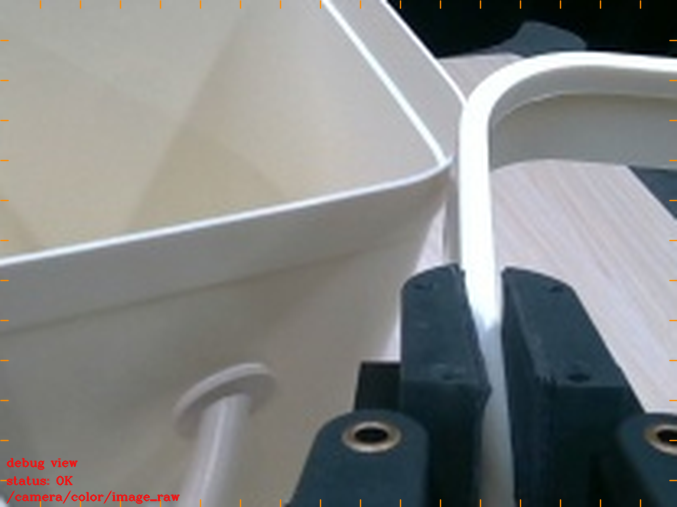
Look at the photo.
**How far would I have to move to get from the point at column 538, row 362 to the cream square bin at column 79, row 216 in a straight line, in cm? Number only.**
30.0

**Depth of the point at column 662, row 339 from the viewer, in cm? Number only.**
54.3

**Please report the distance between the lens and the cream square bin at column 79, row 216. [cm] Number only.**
34.1

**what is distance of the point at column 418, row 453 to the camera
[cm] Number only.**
6.7

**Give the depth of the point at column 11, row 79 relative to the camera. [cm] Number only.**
29.0

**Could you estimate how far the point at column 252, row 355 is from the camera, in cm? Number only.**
21.6

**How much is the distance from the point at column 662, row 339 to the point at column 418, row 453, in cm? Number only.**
54.1

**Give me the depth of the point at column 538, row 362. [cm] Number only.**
7.6

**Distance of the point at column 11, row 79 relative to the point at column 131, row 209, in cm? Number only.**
8.1

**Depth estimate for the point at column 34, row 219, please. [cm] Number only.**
32.8

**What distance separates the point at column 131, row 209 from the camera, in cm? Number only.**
35.0

